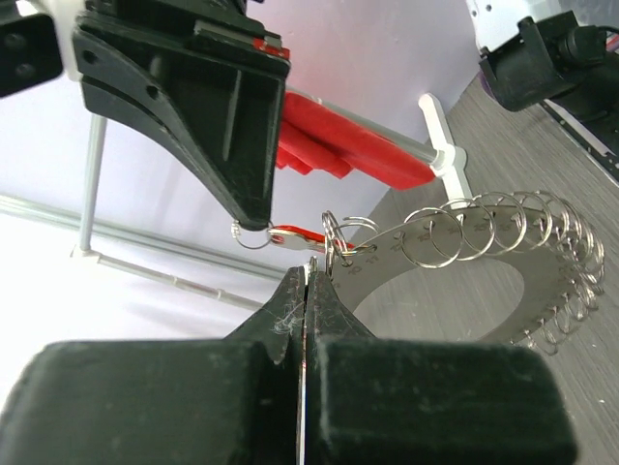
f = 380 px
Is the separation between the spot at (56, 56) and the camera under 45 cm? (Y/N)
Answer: Y
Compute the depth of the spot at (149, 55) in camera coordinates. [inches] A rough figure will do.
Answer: 7 in from the camera.
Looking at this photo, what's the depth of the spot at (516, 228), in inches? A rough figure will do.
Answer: That's 6 in.
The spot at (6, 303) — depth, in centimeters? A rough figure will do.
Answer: Its depth is about 73 cm.
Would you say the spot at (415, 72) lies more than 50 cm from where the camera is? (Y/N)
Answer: Y
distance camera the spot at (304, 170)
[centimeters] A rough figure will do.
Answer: 51 cm or so.
